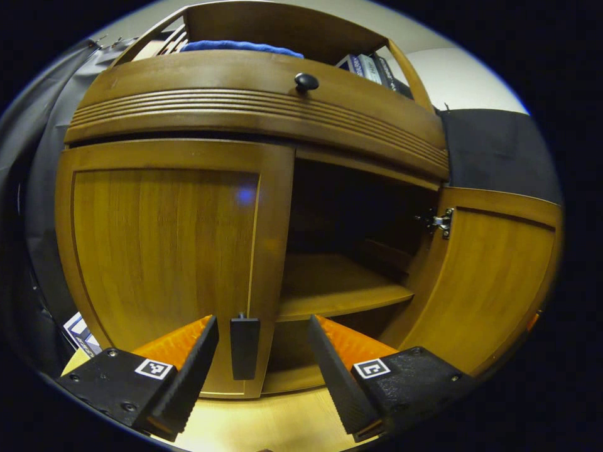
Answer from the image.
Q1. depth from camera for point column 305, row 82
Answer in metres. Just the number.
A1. 0.156

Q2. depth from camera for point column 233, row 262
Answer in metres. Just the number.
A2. 0.190

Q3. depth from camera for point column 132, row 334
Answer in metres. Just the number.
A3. 0.161

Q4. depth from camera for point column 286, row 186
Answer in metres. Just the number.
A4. 0.187

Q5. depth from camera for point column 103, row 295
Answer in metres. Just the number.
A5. 0.138

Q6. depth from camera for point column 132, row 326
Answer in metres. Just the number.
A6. 0.159

